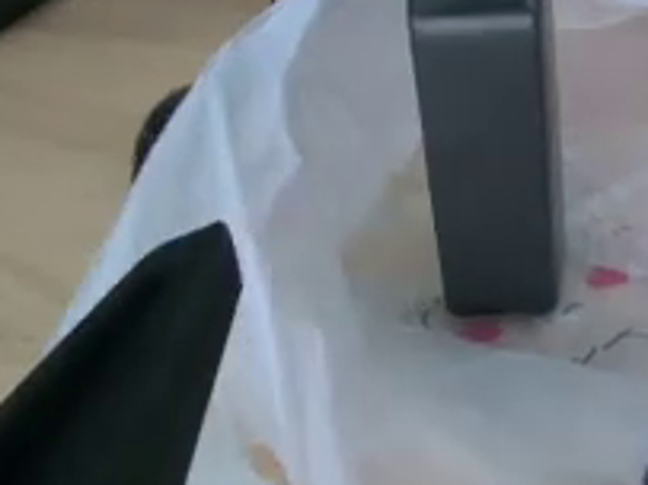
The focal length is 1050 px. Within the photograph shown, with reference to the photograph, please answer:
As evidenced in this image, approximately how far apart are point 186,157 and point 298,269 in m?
0.046

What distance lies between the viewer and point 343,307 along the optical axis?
0.257 m

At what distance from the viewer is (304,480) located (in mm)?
221

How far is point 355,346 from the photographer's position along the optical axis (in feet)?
0.816

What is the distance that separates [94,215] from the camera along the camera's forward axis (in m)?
0.414

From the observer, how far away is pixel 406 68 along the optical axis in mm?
354

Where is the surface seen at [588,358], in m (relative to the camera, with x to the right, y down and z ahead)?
(0.075, 0.033, 0.293)

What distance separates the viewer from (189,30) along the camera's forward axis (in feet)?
1.840

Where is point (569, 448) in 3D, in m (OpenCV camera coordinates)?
(0.060, 0.050, 0.250)

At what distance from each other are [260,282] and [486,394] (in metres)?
0.071

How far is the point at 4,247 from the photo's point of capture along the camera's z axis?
406mm

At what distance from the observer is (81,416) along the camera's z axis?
0.314ft

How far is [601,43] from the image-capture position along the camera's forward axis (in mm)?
412

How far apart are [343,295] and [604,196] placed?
0.142 metres

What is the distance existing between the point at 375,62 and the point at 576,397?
0.125m

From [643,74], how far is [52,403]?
1.151 ft

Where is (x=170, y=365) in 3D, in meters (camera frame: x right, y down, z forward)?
(-0.014, 0.012, 0.105)

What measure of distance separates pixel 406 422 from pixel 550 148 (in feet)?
0.318
